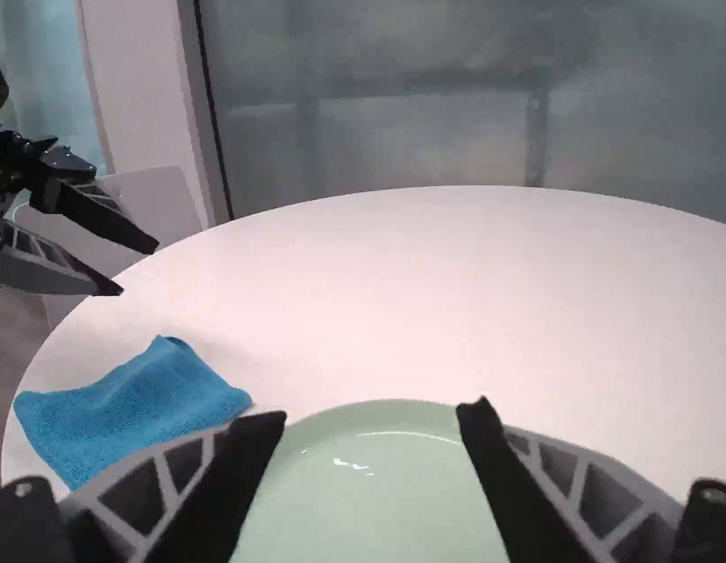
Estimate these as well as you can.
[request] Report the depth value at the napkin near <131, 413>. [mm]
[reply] Somewhere near 282 mm.
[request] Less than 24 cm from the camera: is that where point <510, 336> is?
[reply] No.
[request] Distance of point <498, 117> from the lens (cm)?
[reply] Estimated at 90.9 cm.
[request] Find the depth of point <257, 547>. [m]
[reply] Point <257, 547> sits about 0.201 m away.
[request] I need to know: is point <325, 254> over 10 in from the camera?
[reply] Yes.
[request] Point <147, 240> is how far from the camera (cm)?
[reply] It's 28.5 cm away.
